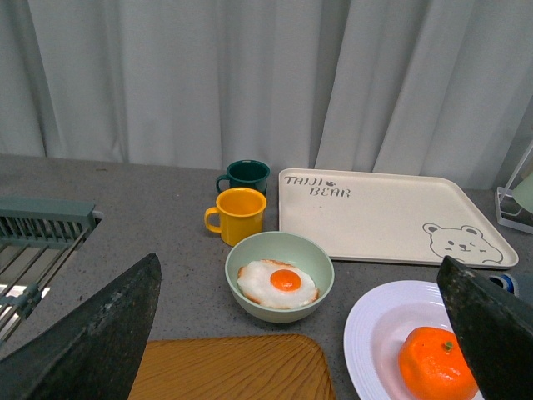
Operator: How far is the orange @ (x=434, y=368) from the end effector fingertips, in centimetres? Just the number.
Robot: 29.3
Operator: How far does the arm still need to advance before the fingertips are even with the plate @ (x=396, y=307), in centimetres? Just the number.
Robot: 21.2
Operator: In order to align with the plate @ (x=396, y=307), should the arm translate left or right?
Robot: right
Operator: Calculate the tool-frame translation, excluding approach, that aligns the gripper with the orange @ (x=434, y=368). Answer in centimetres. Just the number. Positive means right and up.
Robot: [15.0, -22.4]
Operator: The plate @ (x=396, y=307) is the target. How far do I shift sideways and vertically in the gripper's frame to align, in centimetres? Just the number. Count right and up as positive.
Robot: [15.3, -24.9]
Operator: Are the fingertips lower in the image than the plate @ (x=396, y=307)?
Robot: no
